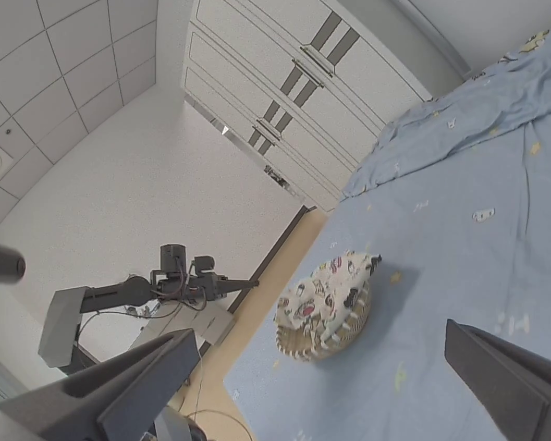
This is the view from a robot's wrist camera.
Input: What's the z-distance of pixel (80, 112) from the camera, in m?
Output: Approximately 2.74 m
Input: Am I right that pixel (190, 395) is closer to the camera than pixel (290, 108), or not?
Output: Nope
Input: What depth does the camera see pixel (309, 225) at, in m?
Output: Approximately 3.67 m
Input: Quick one: depth of pixel (341, 236), in m?
Output: Approximately 1.01 m
Input: Depth to pixel (204, 57), please. Report lengths in m.
Output: Approximately 1.85 m
Input: Pixel (151, 171) — depth, in m?
Output: Approximately 3.47 m
